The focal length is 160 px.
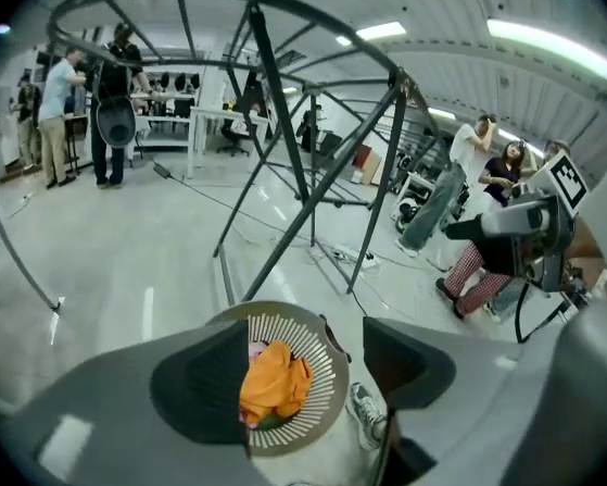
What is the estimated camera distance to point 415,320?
83.6 cm

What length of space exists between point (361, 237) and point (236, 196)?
1.265 meters

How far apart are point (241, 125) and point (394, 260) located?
356.1 cm

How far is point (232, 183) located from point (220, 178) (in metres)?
0.196

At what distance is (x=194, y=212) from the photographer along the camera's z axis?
3.581 feet

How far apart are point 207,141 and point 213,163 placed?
1.342 metres

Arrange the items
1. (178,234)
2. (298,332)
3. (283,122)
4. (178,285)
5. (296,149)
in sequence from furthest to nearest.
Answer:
1. (178,234)
2. (178,285)
3. (298,332)
4. (296,149)
5. (283,122)

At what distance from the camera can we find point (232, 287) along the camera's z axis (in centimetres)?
72.0

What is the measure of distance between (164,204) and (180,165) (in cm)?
119.7

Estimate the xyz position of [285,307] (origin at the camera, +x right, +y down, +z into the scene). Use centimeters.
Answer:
(-4.8, 16.5, 40.3)

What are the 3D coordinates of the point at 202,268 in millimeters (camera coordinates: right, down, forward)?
(-509, 126, 750)

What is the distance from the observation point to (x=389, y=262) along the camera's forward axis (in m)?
1.294

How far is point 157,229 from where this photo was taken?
2.762ft

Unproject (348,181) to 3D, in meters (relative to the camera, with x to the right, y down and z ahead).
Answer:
(1.089, -1.527, 3.788)

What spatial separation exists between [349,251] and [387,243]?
0.710 metres

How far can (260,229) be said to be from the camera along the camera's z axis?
3.754ft

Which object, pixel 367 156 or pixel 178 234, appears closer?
pixel 178 234

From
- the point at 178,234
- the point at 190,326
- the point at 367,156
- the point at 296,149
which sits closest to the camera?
the point at 296,149

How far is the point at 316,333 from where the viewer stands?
0.406 metres

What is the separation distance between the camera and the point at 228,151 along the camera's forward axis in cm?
299.5

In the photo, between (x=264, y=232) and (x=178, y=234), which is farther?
(x=264, y=232)

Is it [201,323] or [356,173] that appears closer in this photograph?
[201,323]

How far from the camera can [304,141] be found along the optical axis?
4.417 m
